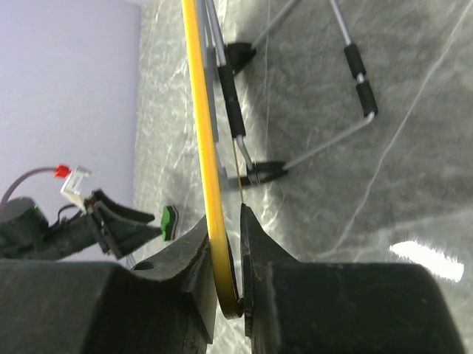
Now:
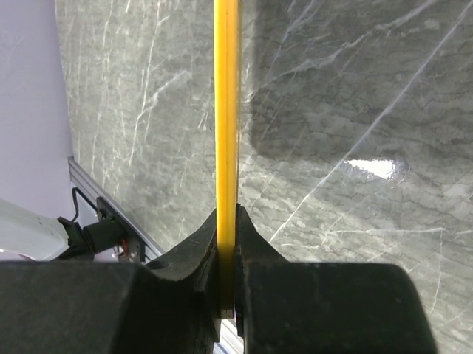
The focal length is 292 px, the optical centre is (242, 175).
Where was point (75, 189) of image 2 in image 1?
hidden
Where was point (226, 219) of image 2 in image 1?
moved
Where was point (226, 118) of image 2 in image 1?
moved
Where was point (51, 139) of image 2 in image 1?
hidden
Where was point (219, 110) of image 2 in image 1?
moved
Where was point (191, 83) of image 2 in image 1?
hidden
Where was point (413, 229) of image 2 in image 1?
out of view
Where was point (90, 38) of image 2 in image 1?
[152, 173]
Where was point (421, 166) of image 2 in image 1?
out of view
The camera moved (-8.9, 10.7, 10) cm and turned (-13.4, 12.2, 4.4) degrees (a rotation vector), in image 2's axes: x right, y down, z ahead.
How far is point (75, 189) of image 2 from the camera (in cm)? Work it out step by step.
Match in image 1: hidden, so can't triangulate
Depth by eye ~ 78.5 cm
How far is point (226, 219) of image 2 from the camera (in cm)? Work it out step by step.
Match in image 1: it moved, so can't triangulate
Depth by eye ~ 9.5 cm
